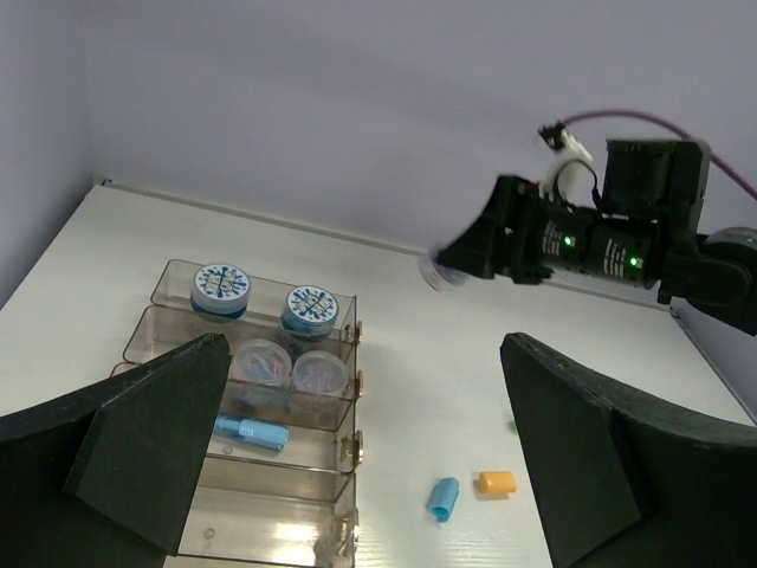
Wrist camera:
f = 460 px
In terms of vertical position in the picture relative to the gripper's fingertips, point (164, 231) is further up.
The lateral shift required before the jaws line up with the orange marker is 0.127m right.
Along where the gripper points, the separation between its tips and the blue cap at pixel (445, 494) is 0.055m.
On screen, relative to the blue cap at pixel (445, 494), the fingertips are higher.
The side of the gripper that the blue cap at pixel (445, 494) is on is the right.
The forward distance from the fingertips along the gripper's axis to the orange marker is 0.072m.
